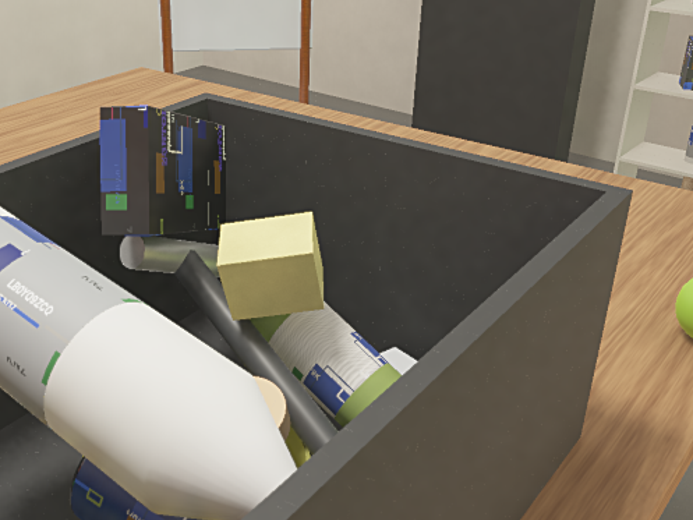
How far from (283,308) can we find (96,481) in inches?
7.77

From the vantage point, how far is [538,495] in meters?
0.69

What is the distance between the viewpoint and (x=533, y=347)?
56.4cm

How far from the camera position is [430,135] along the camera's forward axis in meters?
1.43

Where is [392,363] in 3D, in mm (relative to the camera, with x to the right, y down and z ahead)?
(39, 89, 773)

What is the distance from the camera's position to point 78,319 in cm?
46.6

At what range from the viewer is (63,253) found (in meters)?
0.52

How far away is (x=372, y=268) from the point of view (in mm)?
797

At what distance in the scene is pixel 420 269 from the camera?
0.77 m

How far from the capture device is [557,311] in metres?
0.58

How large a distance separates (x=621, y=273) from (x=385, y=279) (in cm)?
35.8

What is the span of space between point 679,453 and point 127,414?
1.626 ft

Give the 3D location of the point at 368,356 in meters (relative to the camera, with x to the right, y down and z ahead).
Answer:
(0.016, 0.072, 0.672)

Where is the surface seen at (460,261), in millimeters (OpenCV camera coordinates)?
(92, 1, 745)

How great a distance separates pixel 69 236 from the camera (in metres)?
0.73
